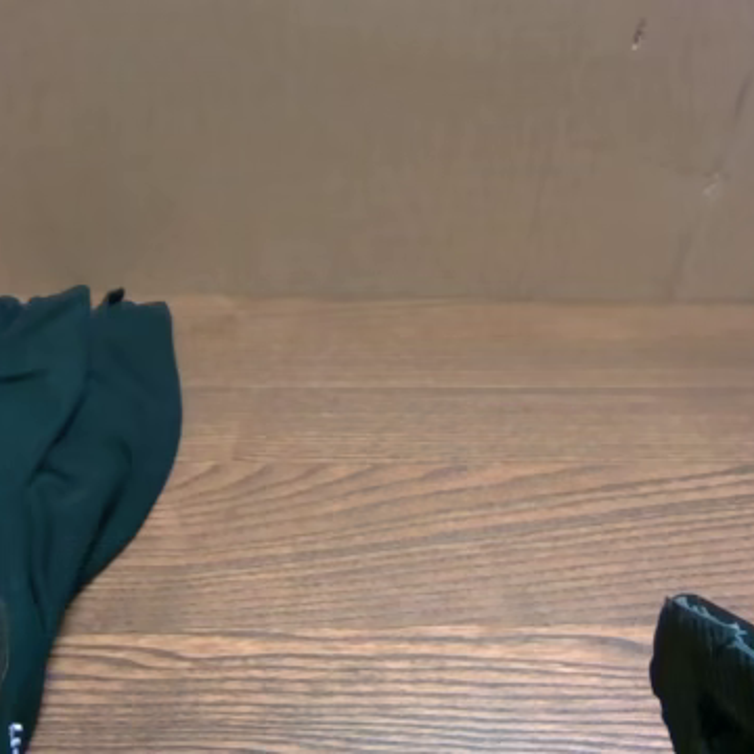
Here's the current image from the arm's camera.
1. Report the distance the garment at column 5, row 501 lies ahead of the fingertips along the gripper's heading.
Approx. 201 millimetres.
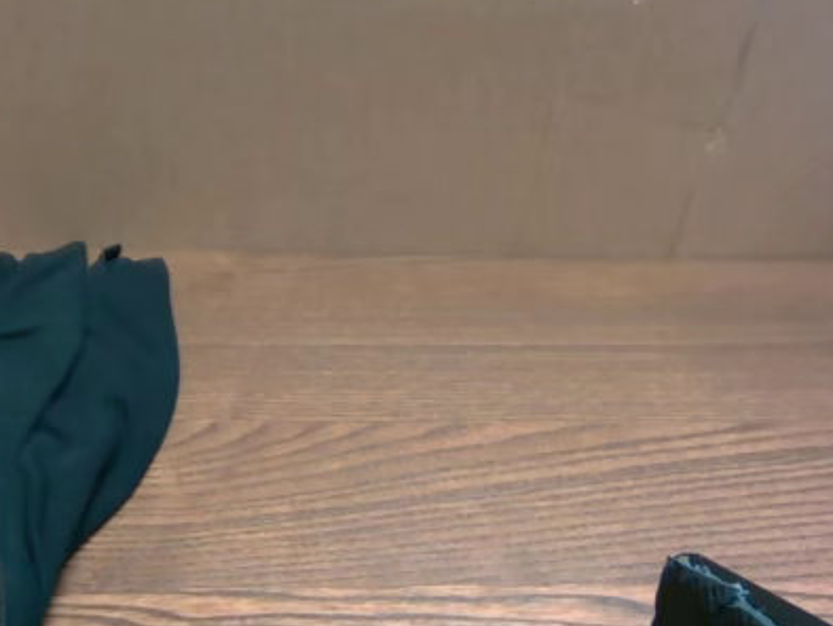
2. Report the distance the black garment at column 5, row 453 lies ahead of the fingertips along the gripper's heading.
Approx. 207 millimetres.
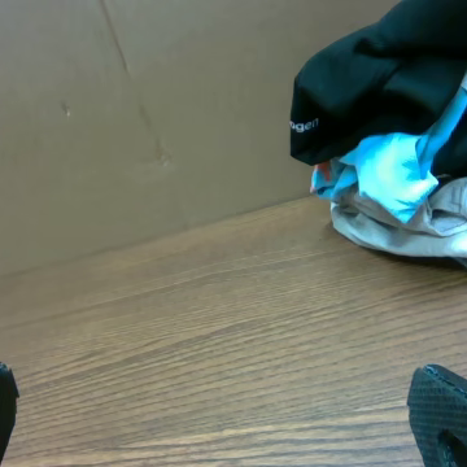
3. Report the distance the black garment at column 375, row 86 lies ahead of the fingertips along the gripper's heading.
Approx. 303 millimetres.
